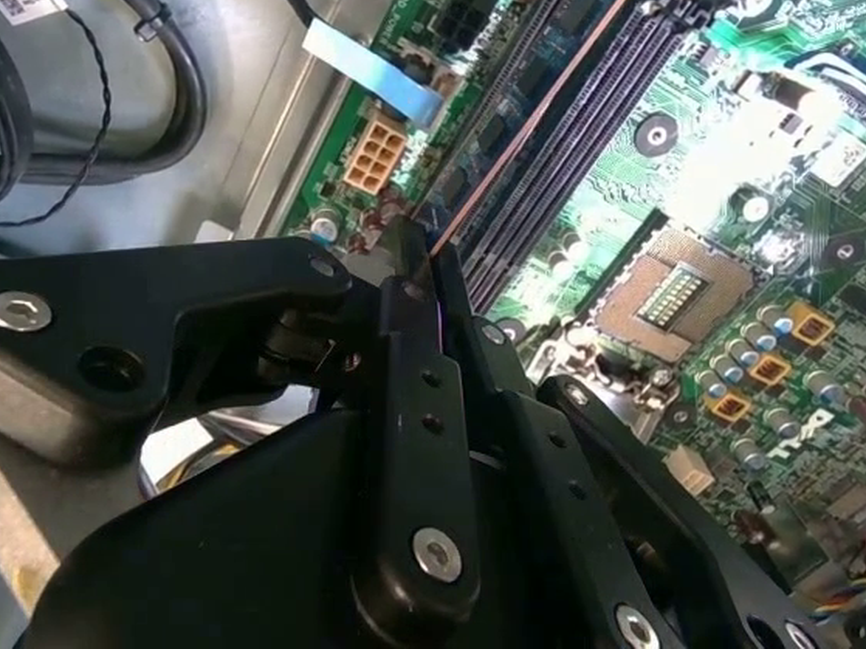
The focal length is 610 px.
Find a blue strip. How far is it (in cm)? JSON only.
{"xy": [330, 45], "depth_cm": 14.3}
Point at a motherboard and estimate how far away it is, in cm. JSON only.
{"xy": [651, 161], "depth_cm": 17.1}
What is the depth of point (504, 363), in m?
0.12
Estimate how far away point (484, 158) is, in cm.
16.6
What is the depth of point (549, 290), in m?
0.19
